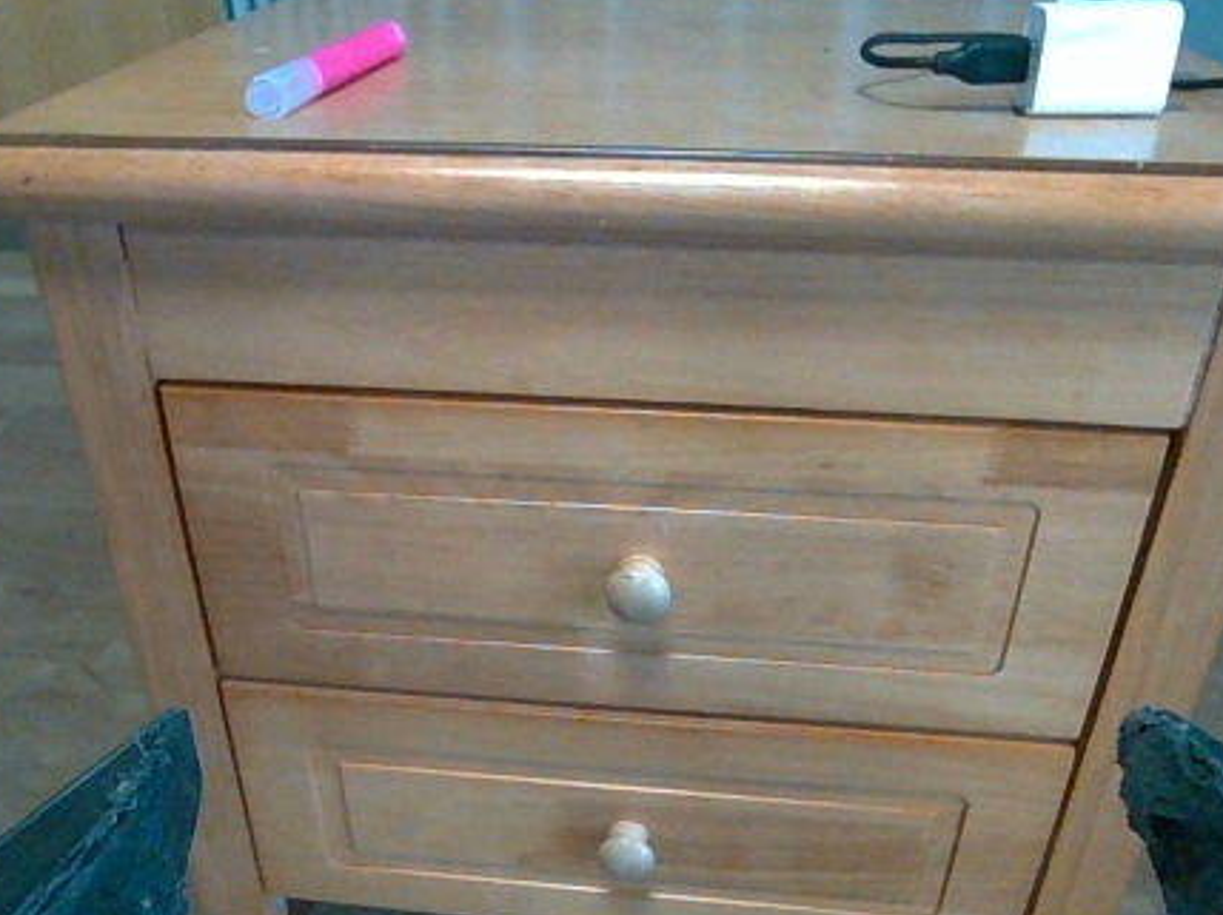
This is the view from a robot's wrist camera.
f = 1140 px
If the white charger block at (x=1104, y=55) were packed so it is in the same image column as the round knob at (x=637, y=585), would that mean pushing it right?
no
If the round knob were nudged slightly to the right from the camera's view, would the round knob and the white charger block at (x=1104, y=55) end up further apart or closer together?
closer together
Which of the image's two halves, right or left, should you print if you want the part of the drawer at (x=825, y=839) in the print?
right
